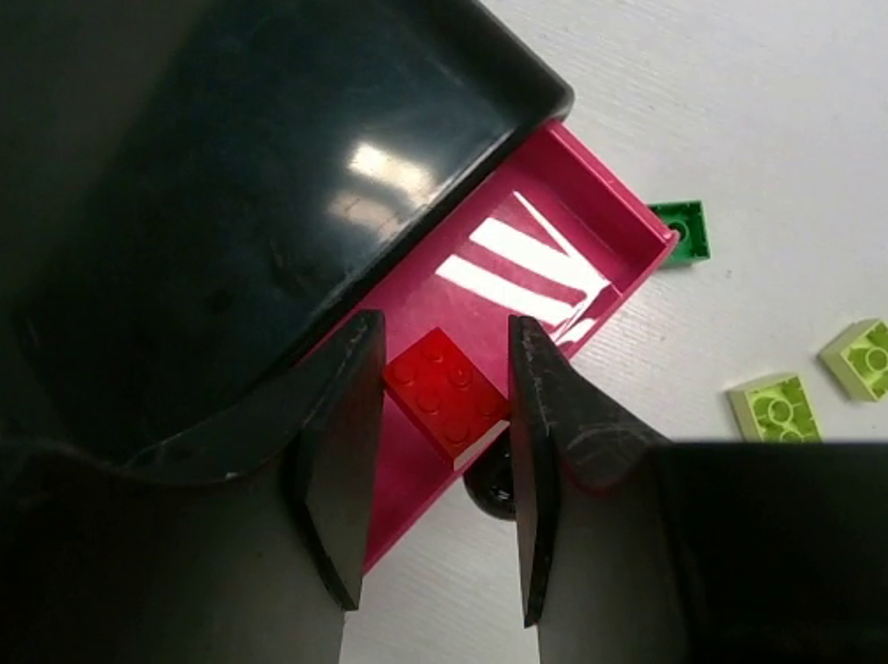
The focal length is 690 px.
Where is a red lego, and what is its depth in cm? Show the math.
Pixel: (445, 390)
Endpoints: (406, 352), (483, 436)
Apparent size = √((483 - 406)² + (436 - 352)²) = 114 px
Physical size ≈ 2.2 cm
Depth = focal length × physical size / apparent size = 690 × 2.2 / 114 = 13.3 cm
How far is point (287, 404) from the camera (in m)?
0.093
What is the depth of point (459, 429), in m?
0.132
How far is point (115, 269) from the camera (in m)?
0.179
